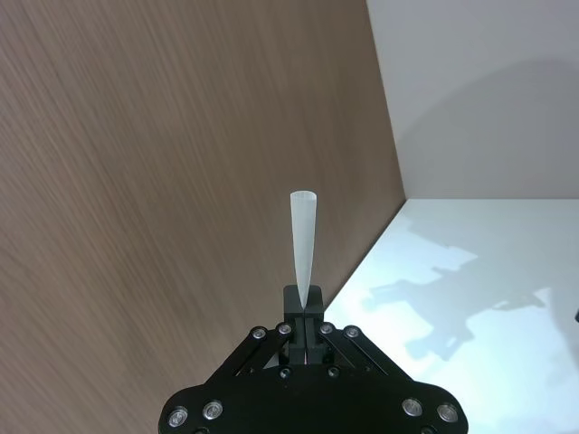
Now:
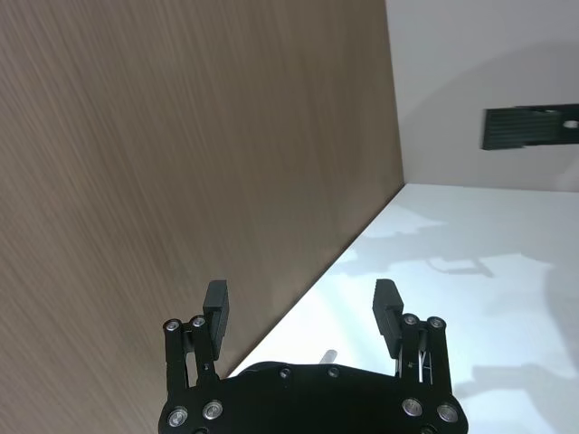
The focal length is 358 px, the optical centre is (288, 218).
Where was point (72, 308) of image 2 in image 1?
[101, 364]
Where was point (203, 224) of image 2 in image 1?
[216, 268]
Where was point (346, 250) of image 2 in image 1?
[356, 269]
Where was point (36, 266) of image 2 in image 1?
[67, 329]
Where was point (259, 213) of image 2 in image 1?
[268, 249]
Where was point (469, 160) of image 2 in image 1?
[467, 172]
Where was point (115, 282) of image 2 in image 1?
[139, 334]
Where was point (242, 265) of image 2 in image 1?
[255, 301]
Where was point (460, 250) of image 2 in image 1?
[466, 266]
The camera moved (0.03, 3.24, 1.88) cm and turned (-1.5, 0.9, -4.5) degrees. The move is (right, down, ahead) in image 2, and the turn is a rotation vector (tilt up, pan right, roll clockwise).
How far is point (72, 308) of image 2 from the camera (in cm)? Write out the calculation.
In image 1: (101, 364)
Lens distortion: small
Corrected for the turn = (101, 364) rotated by (1.5, -0.9, 4.5) degrees = (85, 339)
Disparity in y = 339 - 308 = 31 px
Pixels from centre = 339 - 218 = 121 px
Depth = (focal length · move down - pixels from centre · move ahead) / disparity = (358 · 3.24 - 121 · 1.88) / 31 = (1159.92 - 227.48) / 31 = 932.44 / 31 = 30.1 cm
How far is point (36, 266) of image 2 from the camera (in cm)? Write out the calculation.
In image 1: (67, 329)
Lens distortion: small
Corrected for the turn = (67, 329) rotated by (1.5, -0.9, 4.5) degrees = (53, 302)
Disparity in y = 302 - 266 = 36 px
Pixels from centre = 302 - 218 = 84 px
Depth = (focal length · move down - pixels from centre · move ahead) / disparity = (358 · 3.24 - 84 · 1.88) / 36 = (1159.92 - 157.92) / 36 = 1002 / 36 = 27.8 cm
